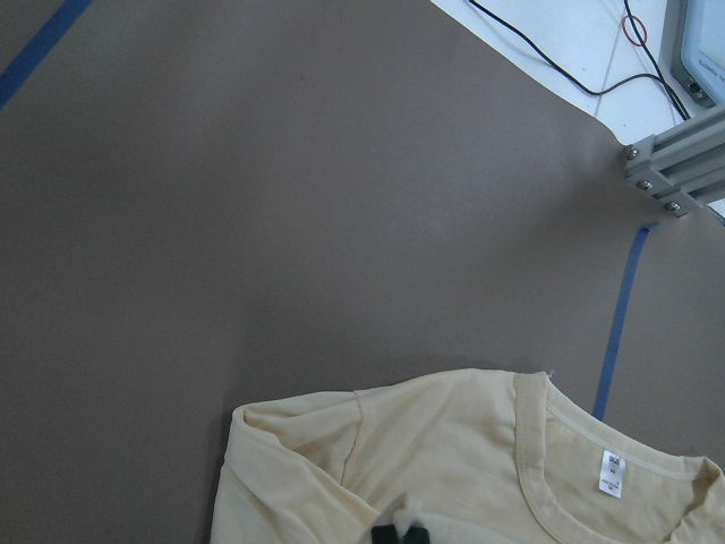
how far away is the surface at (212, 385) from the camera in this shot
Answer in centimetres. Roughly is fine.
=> 26 cm, roughly.
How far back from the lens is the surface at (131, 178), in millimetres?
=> About 270 mm from the camera.
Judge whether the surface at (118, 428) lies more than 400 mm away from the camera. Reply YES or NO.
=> NO
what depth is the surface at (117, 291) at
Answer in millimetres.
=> Looks like 256 mm.
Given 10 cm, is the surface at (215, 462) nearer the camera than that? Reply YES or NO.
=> NO
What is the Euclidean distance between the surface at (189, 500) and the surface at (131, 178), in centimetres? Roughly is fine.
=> That's roughly 16 cm.
